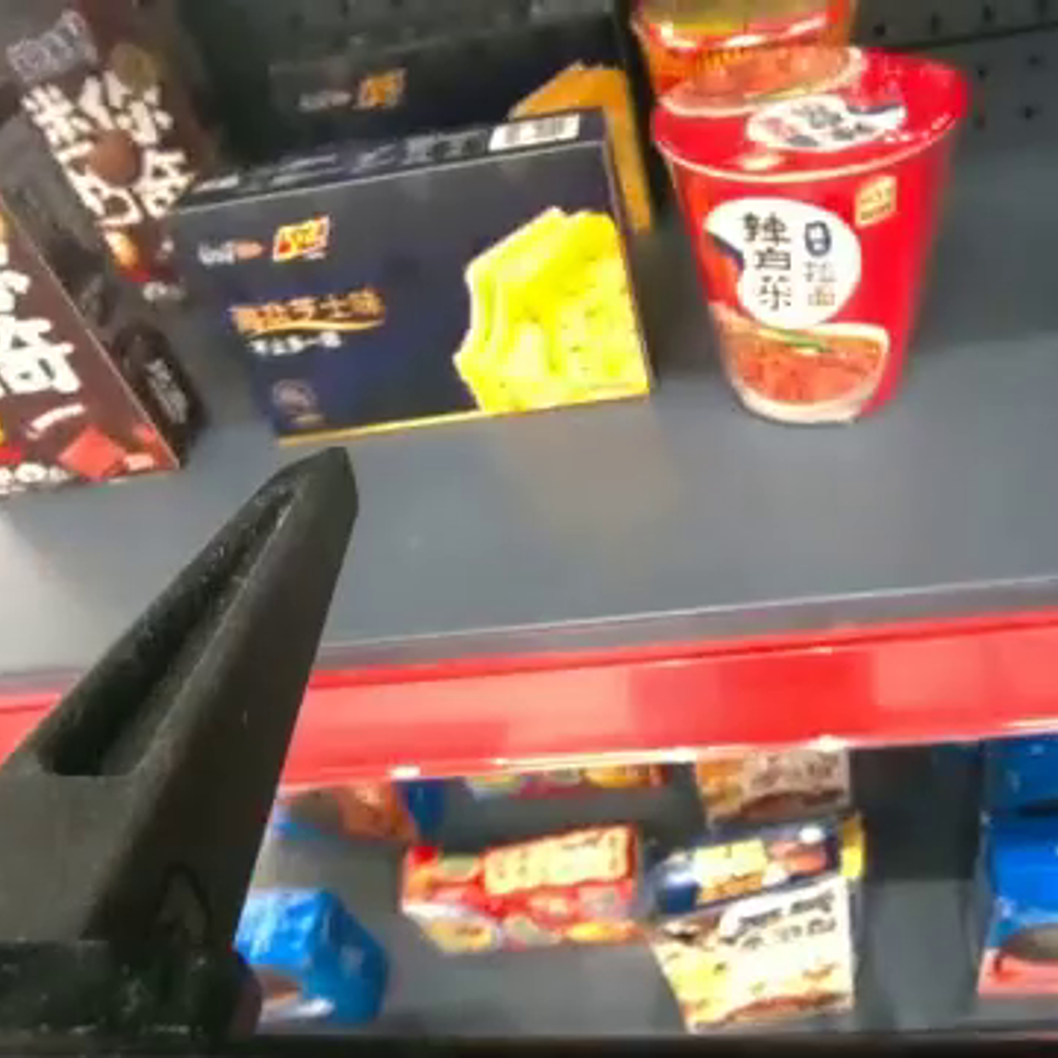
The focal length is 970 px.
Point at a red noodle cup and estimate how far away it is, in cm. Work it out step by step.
Location: (803, 133)
Edge pixels: (683, 200), (927, 257)
Span in pixels = √((927 - 683)² + (257 - 200)²) = 251 px
True span ≈ 7.9 cm
Depth = focal length × true span / span in pixels = 970 × 7.9 / 251 = 30.5 cm
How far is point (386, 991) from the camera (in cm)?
64.3
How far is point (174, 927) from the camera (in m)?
0.079
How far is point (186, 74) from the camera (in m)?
0.451
